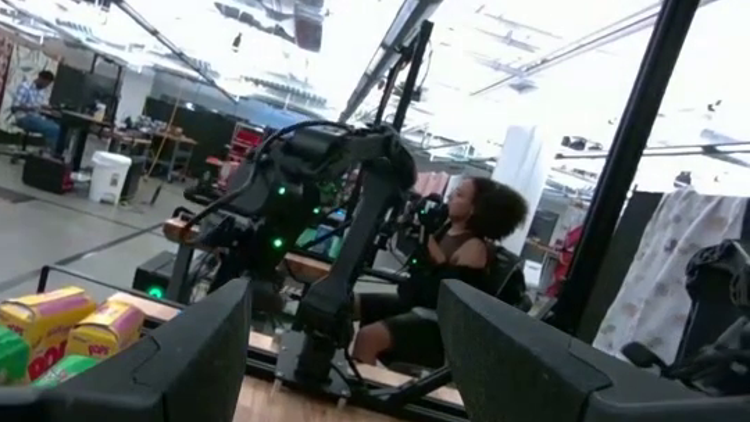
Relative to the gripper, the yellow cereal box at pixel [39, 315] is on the left.
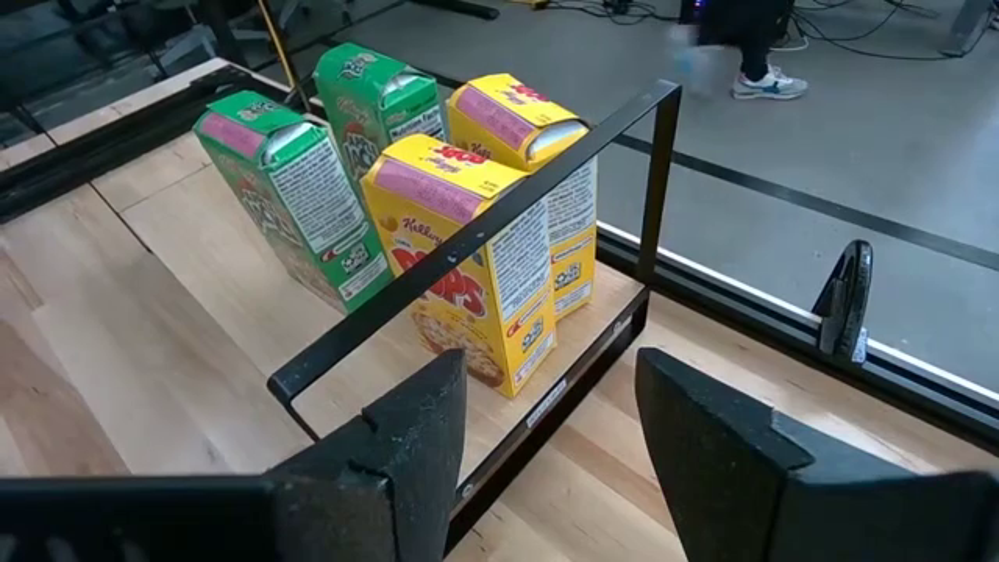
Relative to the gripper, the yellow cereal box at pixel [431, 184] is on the left.
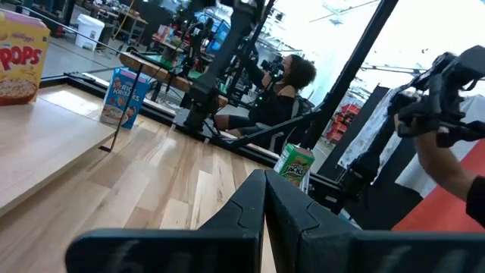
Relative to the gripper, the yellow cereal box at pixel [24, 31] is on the left.
